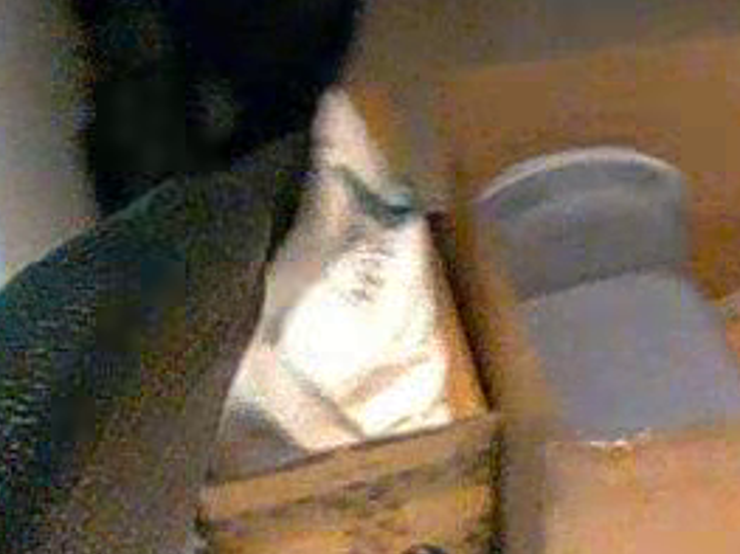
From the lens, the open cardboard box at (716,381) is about 875 mm away.
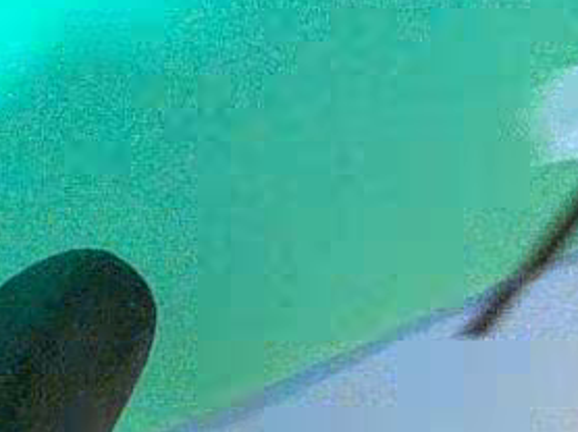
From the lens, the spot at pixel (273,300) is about 342 mm away.
